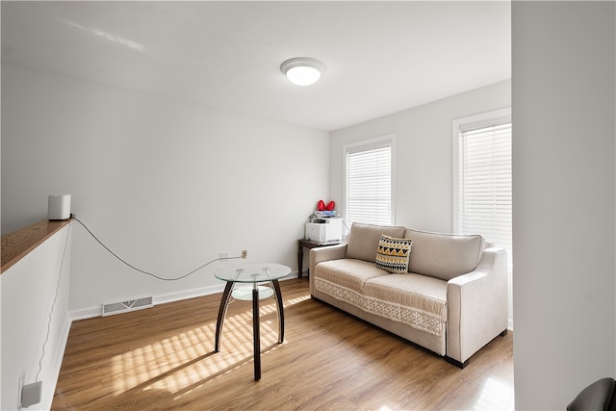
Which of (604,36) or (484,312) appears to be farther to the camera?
(484,312)

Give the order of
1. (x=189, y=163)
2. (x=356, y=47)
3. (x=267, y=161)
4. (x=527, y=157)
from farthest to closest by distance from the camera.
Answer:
(x=267, y=161)
(x=189, y=163)
(x=356, y=47)
(x=527, y=157)

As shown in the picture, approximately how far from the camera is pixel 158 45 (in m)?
2.30

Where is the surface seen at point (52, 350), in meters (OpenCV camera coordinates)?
(-1.71, 0.97, 1.92)

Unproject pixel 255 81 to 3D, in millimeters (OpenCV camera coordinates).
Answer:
(-540, -1277, 2959)

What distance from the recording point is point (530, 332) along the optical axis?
111 centimetres

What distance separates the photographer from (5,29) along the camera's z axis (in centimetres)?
210

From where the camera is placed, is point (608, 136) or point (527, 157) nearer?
point (608, 136)

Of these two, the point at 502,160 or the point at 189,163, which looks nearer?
the point at 502,160

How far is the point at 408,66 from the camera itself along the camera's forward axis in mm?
2619

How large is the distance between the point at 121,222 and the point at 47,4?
2051mm

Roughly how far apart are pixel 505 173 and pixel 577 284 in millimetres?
2270

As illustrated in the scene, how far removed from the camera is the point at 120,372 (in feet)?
6.77

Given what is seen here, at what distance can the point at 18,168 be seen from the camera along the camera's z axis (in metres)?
2.68

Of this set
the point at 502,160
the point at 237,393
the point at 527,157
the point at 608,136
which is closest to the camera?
the point at 608,136

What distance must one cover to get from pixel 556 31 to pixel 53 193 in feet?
12.7

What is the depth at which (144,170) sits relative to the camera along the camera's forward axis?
10.9ft

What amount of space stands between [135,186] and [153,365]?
77.4 inches

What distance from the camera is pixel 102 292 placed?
10.2 feet

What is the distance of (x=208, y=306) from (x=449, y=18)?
354 centimetres

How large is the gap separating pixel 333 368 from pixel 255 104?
3046mm

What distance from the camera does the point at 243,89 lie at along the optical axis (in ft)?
10.5

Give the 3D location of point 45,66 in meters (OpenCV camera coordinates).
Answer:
(-2.44, -1.29, 2.67)
